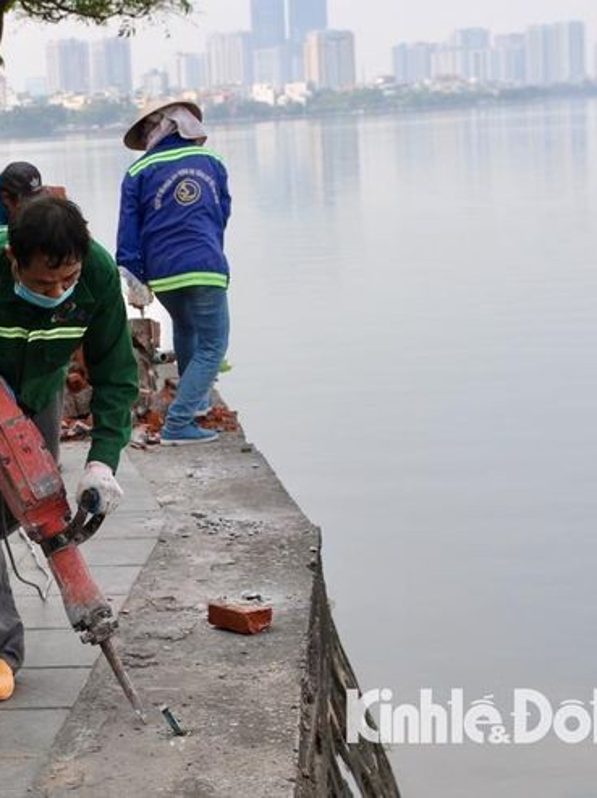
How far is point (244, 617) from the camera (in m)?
6.062
